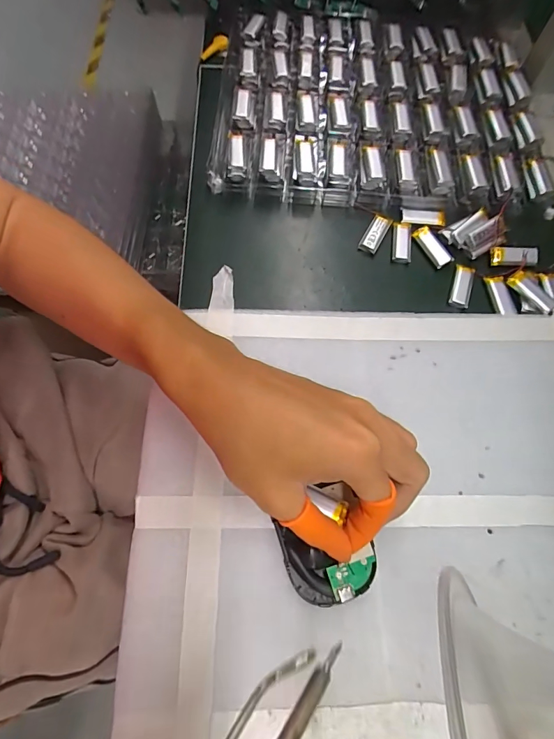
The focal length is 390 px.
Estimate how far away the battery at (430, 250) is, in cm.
34.3
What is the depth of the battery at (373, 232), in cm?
34.7
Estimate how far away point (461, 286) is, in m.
0.33
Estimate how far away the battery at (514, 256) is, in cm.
34.1
